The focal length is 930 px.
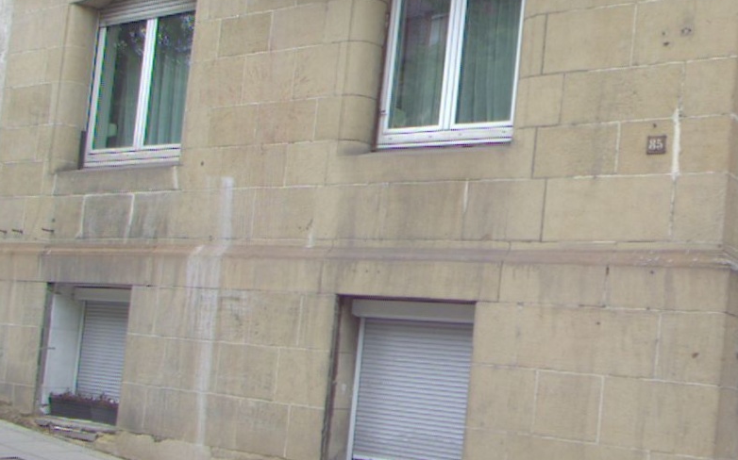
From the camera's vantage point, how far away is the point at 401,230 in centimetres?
778

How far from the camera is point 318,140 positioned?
337 inches

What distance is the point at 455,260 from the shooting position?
7259 mm

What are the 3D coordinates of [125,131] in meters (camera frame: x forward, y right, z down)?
(11.31, -2.66, -1.02)

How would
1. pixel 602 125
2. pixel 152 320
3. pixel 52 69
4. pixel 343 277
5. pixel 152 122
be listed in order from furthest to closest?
pixel 52 69 → pixel 152 122 → pixel 152 320 → pixel 343 277 → pixel 602 125

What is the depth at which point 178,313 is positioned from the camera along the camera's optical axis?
924 cm

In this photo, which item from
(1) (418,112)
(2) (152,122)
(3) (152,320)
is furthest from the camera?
(2) (152,122)

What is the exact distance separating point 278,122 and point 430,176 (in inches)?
74.0

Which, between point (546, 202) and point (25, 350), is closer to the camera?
point (546, 202)

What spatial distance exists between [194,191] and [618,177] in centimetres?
452

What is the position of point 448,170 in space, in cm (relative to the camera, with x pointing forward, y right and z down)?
(756, 65, -46)

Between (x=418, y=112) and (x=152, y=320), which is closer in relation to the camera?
(x=418, y=112)

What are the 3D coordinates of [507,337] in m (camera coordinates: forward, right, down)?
(6.83, 1.03, 0.77)

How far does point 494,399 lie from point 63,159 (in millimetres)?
6279

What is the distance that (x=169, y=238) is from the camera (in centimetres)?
965

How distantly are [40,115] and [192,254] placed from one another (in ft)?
10.6

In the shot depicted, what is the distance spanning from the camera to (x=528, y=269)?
6816 millimetres

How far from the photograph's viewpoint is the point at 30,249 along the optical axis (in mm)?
10974

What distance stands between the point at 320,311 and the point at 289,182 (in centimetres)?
129

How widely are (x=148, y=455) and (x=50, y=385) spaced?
6.65ft

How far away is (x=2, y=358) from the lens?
10996mm

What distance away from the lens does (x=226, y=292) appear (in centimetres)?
888

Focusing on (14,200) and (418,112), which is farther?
(14,200)
